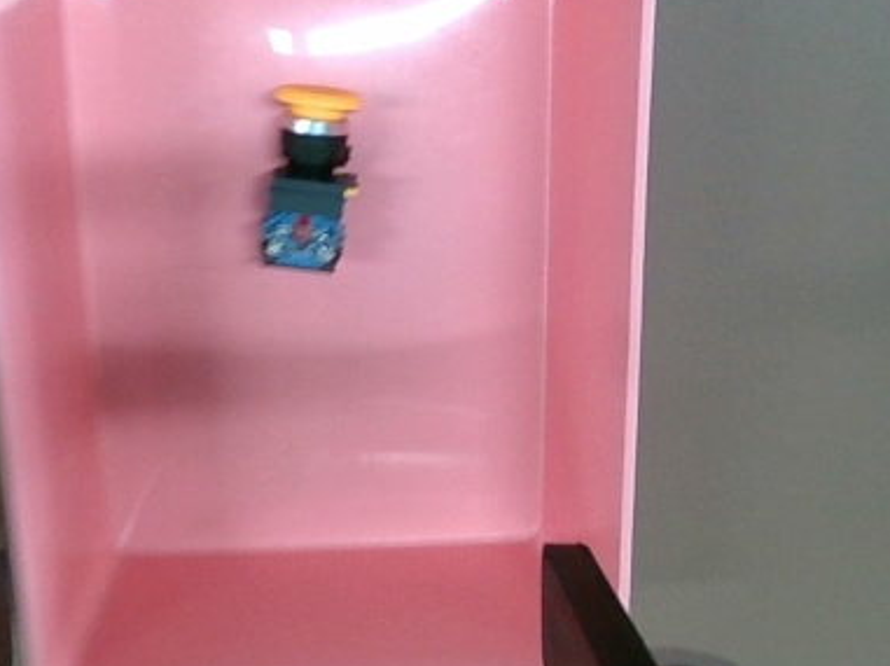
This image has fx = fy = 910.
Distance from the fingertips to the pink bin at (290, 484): 11.5 in.
